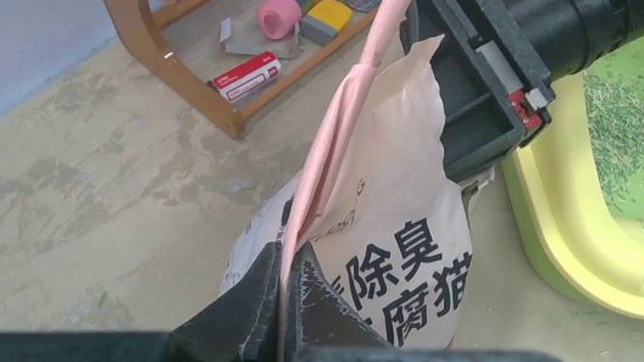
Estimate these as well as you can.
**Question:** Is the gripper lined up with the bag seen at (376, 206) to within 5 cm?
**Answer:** Yes

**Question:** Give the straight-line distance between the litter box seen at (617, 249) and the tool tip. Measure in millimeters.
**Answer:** Approximately 254 mm.

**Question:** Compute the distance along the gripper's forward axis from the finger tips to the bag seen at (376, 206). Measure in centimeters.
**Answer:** Estimated 3 cm.

